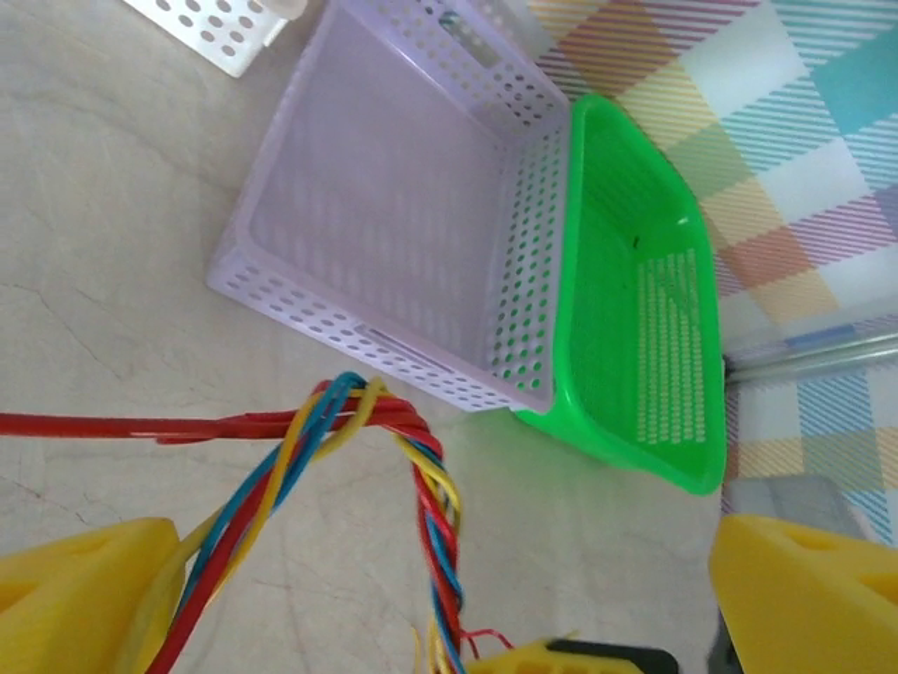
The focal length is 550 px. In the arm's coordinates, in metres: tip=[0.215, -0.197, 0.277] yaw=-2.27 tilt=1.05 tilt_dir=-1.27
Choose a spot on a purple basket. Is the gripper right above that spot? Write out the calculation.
Purple basket: pixel (406, 209)
Going straight down, the gripper lands at: (79, 548)
Offset right in the image ~ 0.188 m
Offset up in the image ~ 0.273 m
Image right, in the arm's axes = (cos(yaw), sin(yaw)) = (cos(-2.27), sin(-2.27)) = (-0.644, -0.765)
Image up, in the arm's axes = (-sin(yaw), cos(yaw)) = (0.765, -0.644)
Move = offset right * image right + offset up * image up = 0.188 * (-0.644, -0.765) + 0.273 * (0.765, -0.644) = (0.088, -0.320) m
Goal = tip + move = (0.215, -0.197) + (0.088, -0.320) = (0.303, -0.517) m
Distance to move = sqrt(0.088**2 + (-0.320)**2) = 0.332 m
Lined up (within 0.02 m)? 0.332 >= 0.02, so no
